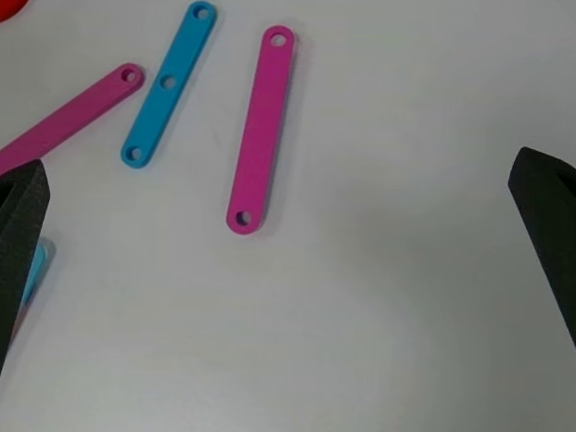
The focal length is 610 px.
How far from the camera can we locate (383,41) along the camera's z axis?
38.2 cm

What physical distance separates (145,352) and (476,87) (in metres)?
0.25

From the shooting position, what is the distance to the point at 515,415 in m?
0.34

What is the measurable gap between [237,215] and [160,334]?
8.4cm

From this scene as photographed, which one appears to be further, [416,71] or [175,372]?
[416,71]

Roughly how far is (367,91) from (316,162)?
5.5 centimetres

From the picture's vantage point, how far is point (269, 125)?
0.36m

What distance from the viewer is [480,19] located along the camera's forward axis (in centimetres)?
38.0

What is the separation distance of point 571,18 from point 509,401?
0.23m

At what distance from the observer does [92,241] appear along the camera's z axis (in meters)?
0.37

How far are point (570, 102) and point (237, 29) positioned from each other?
0.21m

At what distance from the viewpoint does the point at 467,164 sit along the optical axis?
0.36 meters

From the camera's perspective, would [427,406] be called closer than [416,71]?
Yes

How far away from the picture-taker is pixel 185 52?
381 millimetres

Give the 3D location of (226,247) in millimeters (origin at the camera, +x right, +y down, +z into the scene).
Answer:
(-38, 19, 363)

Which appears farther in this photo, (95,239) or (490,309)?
(95,239)

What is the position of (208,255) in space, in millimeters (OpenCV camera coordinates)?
(-49, 24, 363)

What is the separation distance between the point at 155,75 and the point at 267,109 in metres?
0.08

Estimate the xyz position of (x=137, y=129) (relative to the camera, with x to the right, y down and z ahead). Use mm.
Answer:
(-95, -55, 373)

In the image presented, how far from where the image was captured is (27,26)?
403 mm

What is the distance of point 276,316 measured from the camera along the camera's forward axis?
1.158ft
